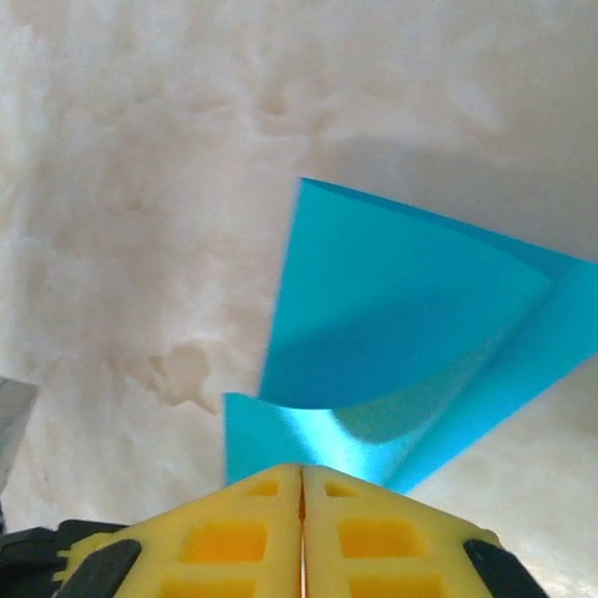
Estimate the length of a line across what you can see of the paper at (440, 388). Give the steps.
Actual span: about 6.7 cm
Opposite edges: (422, 478), (474, 227)
Span in pixels = sqrt((474 - 422)^2 + (478 - 227)^2) = 256 px
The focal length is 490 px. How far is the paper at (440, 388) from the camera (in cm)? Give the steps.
Depth = focal length * actual span / span in pixels = 490 * 6.7 / 256 = 12.8 cm
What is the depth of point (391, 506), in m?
0.072
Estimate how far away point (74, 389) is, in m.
0.261
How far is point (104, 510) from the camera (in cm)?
24.8
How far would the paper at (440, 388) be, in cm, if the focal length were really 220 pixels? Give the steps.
Depth = focal length * actual span / span in pixels = 220 * 6.7 / 256 = 5.8 cm
